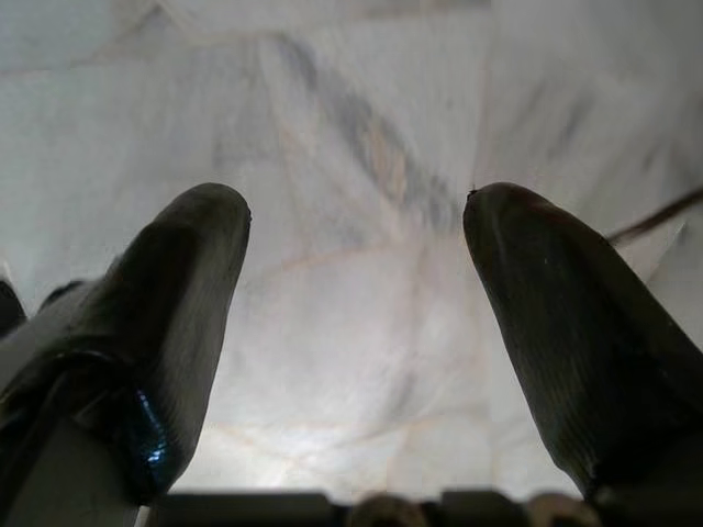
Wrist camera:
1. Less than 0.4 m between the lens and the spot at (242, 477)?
No
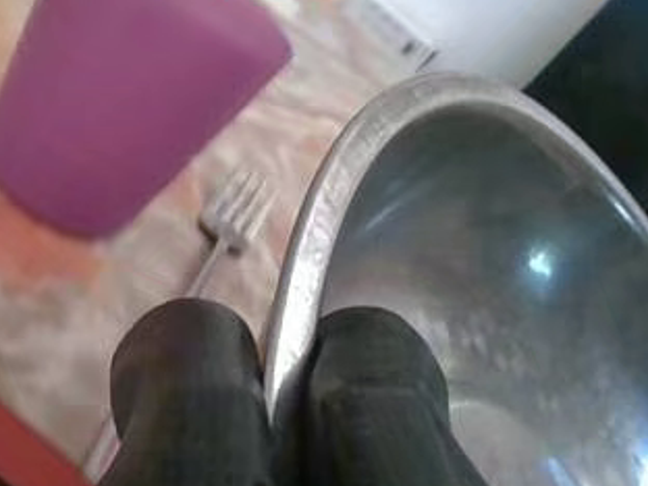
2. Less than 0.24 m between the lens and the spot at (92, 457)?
Yes
